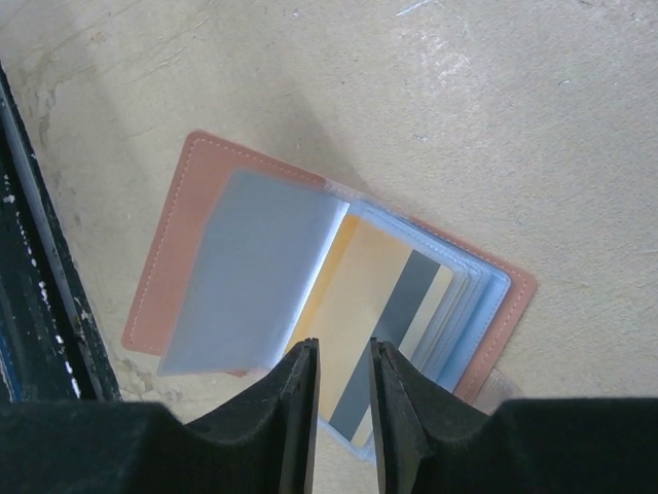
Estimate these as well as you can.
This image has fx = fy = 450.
The distance between the lens and pixel (234, 127) is 0.240 m.
The direct distance between pixel (134, 424) and pixel (626, 51) works out to 0.193 m.
Pixel (193, 32) appears at a camera distance of 0.252 m.
Seen from the camera, pixel (256, 47) lies at a depth of 0.232 m.
Going straight from pixel (256, 47) to pixel (234, 127) covers 0.042 m.
